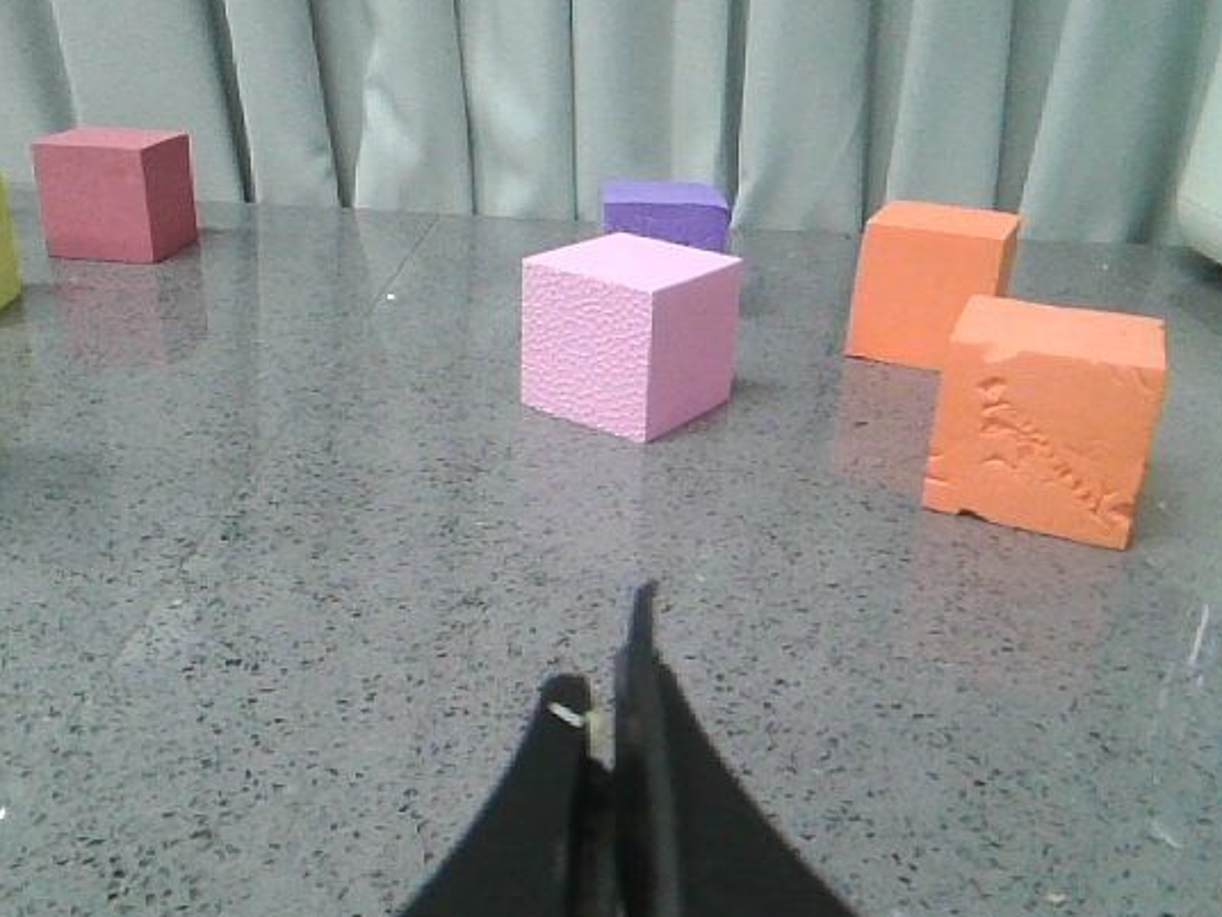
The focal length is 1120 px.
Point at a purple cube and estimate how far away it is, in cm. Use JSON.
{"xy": [680, 213], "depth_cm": 53.4}
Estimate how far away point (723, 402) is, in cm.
45.7
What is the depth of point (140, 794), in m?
0.238
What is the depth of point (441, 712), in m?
0.266
